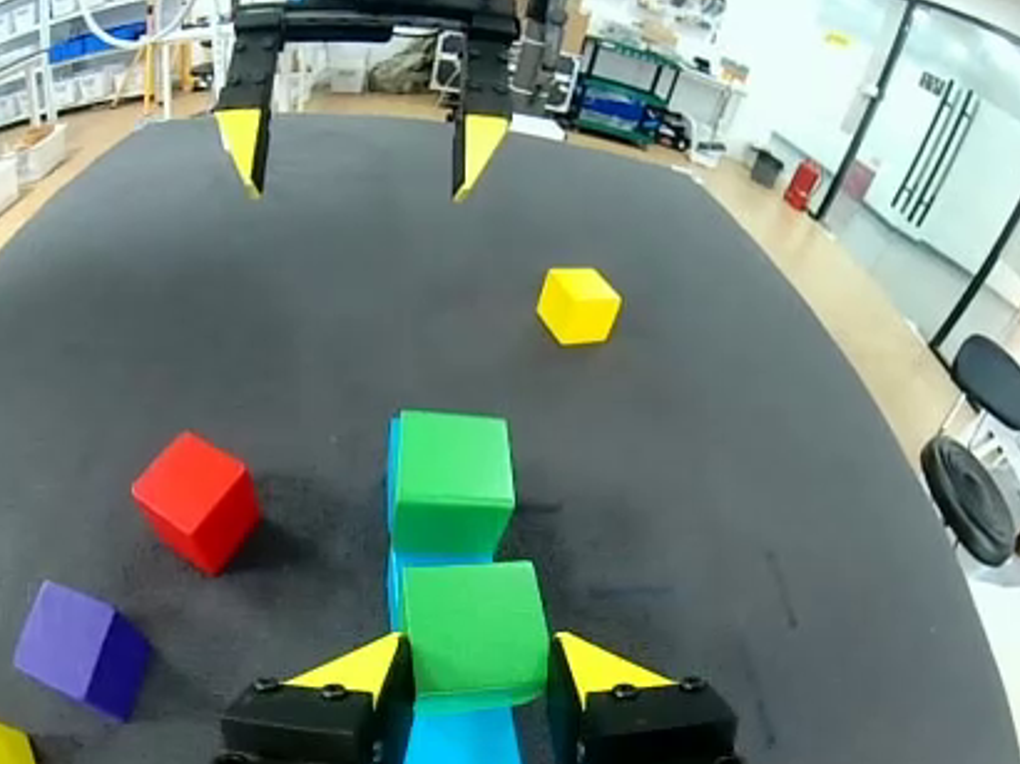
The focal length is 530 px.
> depth check: moving the yellow cube at <578, 304> to the red cube at <197, 493>, does it go closer to the camera or farther from it?
closer
> Horizontally in the photo, is the path from the red cube at <197, 493> to the yellow cube at <578, 304> to the right or to the left?
right
> To be centred horizontally in the shot, must the purple cube at <80, 648> move to the right or to the left?
right
> To bring the green cube at <473, 618> to the purple cube at <80, 648>, is the motion to the right or to the left in the image?
left
